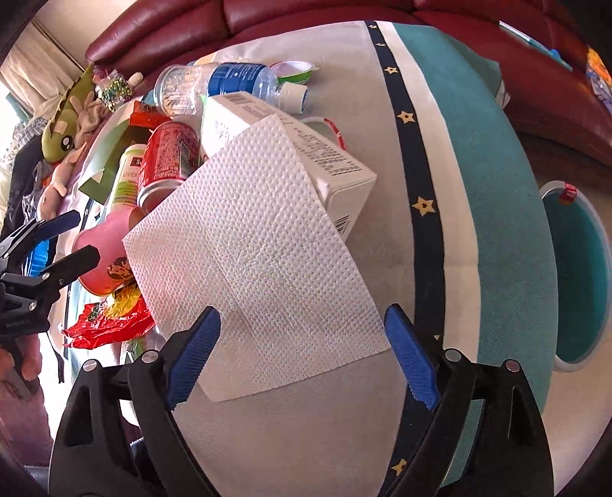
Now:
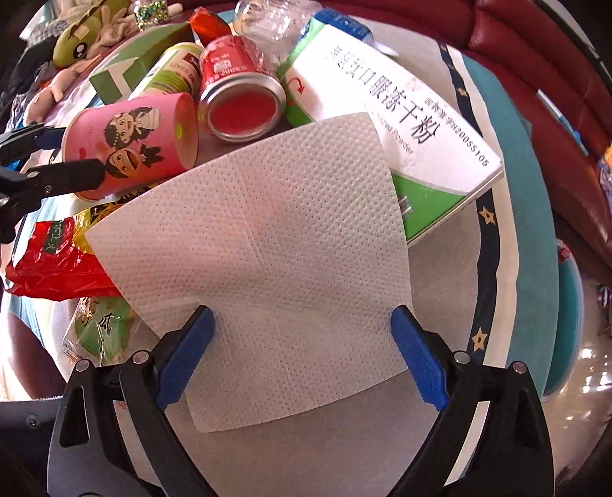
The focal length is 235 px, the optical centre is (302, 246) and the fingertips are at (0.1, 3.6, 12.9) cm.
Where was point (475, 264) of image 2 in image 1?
[412, 264]
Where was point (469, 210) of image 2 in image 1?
[397, 210]
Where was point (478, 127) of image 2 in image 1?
[411, 103]
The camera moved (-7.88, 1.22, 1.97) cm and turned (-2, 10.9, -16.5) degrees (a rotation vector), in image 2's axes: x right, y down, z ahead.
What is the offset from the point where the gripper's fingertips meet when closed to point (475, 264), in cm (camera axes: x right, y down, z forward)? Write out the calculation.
In image 1: (412, 264)
Lens distortion: too large to triangulate
Estimated depth ≈ 12.4 cm
Right of the camera ≈ 11.4 cm
Down from the camera ≈ 1.2 cm
Offset = (right, down, depth) − fingertips = (11.4, 1.2, 12.4) − (0.1, 3.6, 12.9) = (11.3, -2.4, -0.5) cm
If I closed now, would that point be between the fingertips? no
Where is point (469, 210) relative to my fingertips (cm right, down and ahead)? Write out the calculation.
In image 1: (397, 210)
Lens distortion: too large to triangulate
Estimated depth ≈ 13.6 cm
Right of the camera ≈ 11.9 cm
Down from the camera ≈ -2.5 cm
Offset = (right, down, depth) − fingertips = (11.9, -2.5, 13.6) − (0.1, 3.6, 12.9) = (11.8, -6.1, 0.7) cm
If I closed now, would that point be between the fingertips? no
